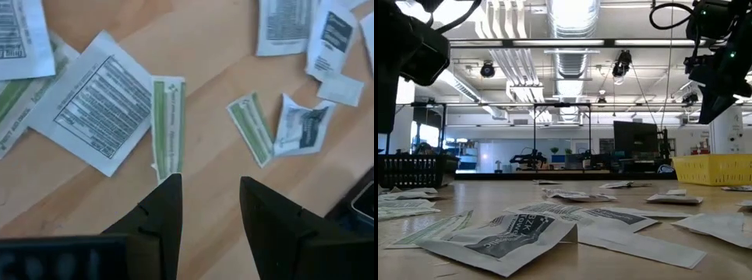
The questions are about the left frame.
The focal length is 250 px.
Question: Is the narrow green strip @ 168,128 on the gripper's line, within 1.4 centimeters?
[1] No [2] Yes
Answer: [1]

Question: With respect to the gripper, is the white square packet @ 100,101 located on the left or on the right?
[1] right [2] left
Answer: [2]

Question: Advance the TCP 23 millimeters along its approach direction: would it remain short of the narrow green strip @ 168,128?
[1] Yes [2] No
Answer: [1]

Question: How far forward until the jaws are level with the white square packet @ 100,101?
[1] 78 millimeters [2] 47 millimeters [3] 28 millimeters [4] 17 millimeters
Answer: [3]

